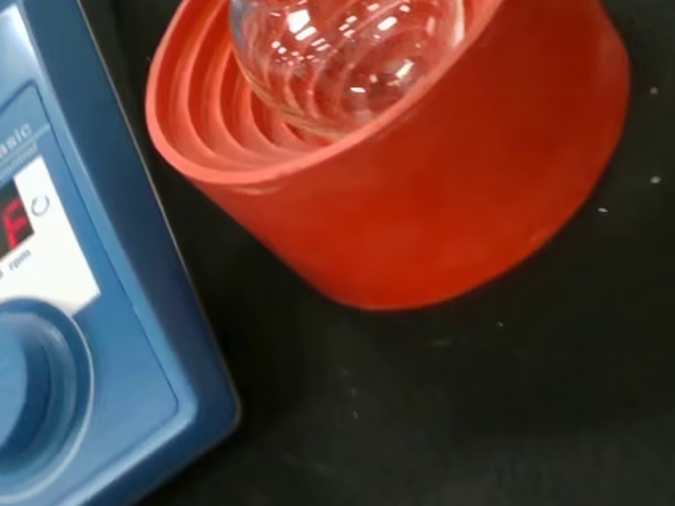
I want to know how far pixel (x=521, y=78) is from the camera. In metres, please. 0.174
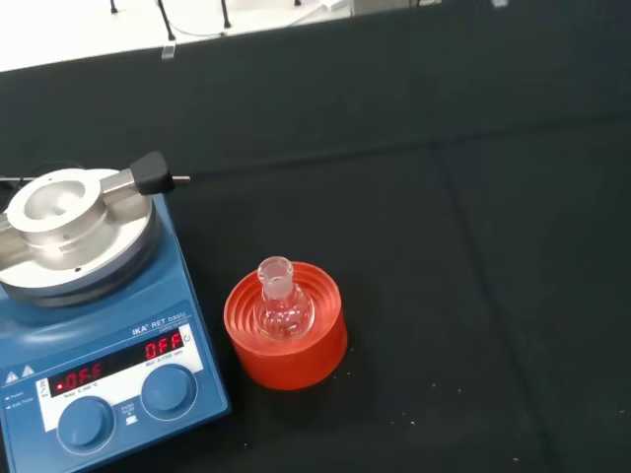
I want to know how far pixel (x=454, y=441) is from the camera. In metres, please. 0.433
